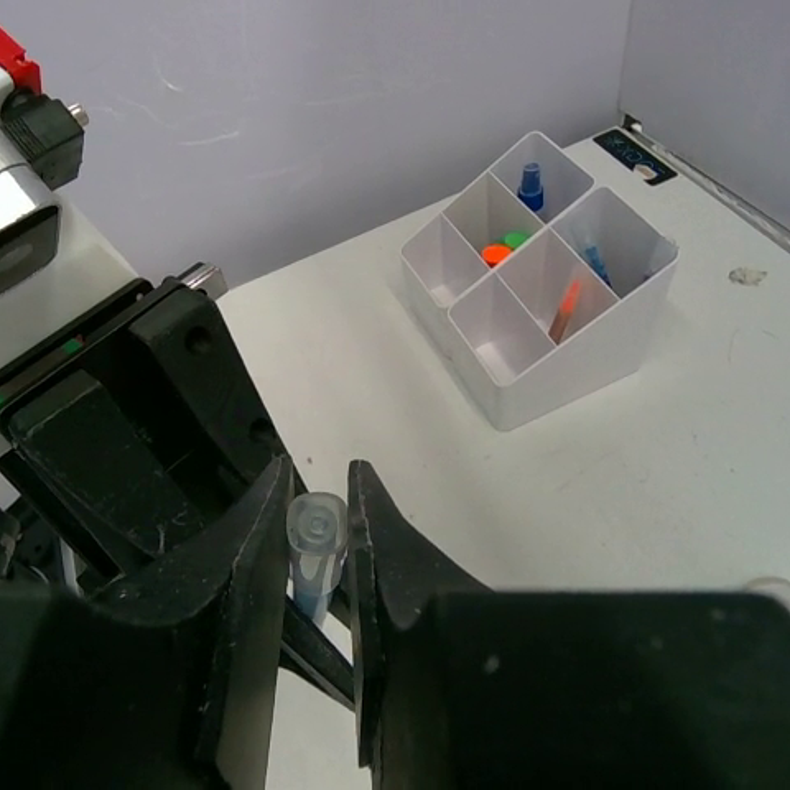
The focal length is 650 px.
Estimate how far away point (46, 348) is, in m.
0.17
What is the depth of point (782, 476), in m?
0.48
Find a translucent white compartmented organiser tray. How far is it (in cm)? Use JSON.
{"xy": [486, 316], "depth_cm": 55.9}
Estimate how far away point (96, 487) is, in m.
0.16
